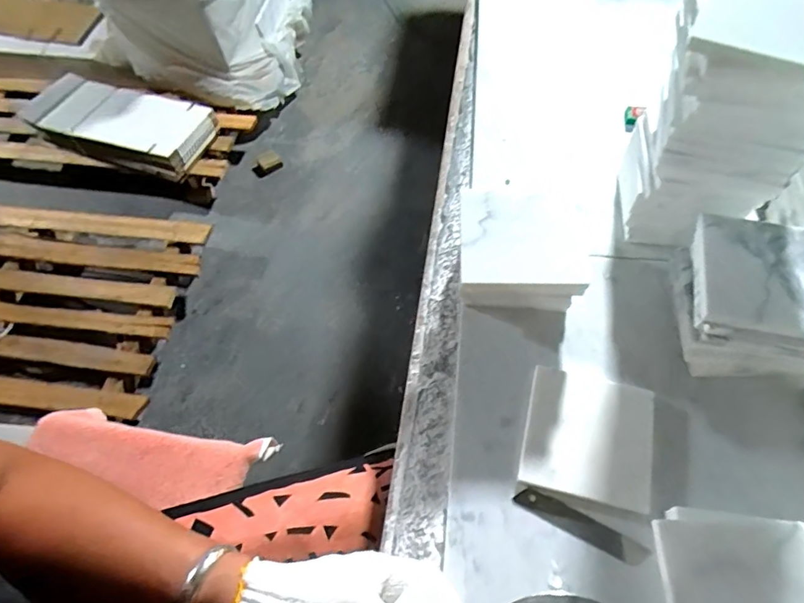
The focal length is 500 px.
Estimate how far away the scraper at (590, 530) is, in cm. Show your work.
Edges: (518, 491), (646, 559)
True size ≈ 11.2 cm
Apparent size = √((646 - 518)² + (559 - 491)²) = 145 px
Distance = focal length · true size / apparent size = 500 · 11.2 / 145 = 38.6 cm
